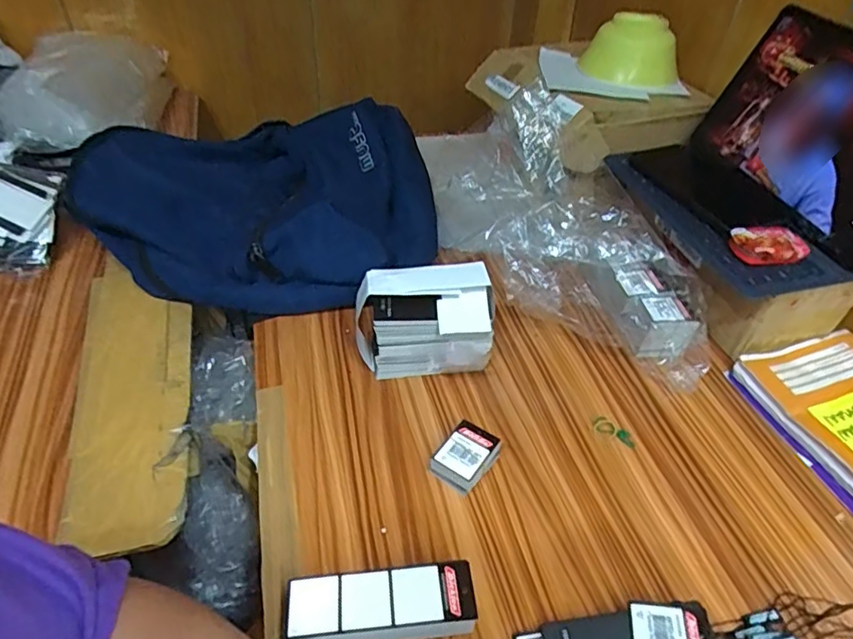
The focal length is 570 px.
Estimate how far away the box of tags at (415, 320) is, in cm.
54.3
